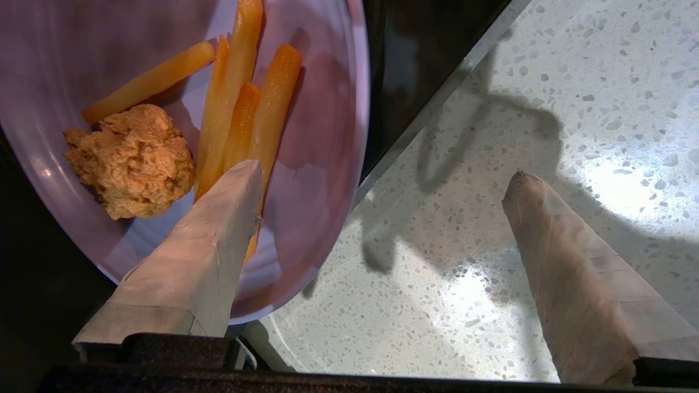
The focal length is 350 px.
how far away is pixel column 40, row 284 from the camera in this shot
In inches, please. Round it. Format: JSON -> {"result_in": 9}
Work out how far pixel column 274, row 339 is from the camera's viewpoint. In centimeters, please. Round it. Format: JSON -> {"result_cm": 25}
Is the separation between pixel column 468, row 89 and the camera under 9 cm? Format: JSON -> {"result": false}
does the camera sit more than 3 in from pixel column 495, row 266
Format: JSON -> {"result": true}
